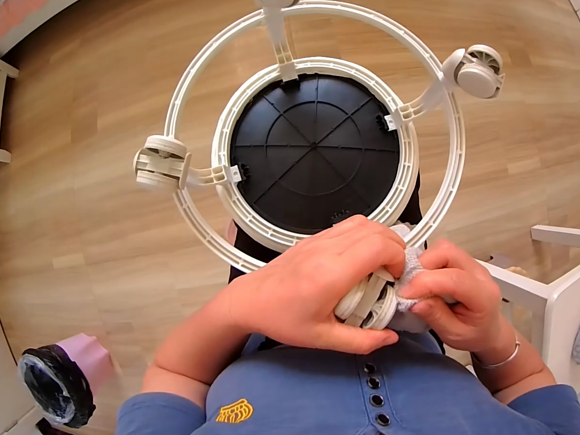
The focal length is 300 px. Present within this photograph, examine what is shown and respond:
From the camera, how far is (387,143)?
332 mm

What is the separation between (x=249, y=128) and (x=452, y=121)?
0.767 feet

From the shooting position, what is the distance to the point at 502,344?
0.647ft

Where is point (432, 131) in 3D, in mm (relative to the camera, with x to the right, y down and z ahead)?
(409, -247, 760)

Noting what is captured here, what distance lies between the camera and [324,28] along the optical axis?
78.2cm

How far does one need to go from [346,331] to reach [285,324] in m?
0.039

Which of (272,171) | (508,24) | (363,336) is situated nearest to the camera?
(363,336)

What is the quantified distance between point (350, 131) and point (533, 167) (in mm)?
944

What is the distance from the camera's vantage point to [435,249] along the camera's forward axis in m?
0.189

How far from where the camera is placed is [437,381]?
19.9cm

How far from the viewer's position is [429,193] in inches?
31.89

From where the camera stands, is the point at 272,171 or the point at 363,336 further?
the point at 272,171

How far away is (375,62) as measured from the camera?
0.791 meters

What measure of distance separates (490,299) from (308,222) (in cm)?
21.5

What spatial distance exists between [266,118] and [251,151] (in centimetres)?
4.4

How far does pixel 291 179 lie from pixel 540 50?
56.77 inches

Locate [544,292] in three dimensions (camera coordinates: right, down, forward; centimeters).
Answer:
(46.4, 15.1, 38.7)

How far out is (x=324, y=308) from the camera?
180 millimetres

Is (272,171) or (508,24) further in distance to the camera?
(508,24)

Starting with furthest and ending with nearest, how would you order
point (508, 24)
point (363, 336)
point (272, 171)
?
point (508, 24)
point (272, 171)
point (363, 336)

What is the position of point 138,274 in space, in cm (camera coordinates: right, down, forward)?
(-48.1, 18.2, 83.5)

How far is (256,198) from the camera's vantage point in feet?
1.143
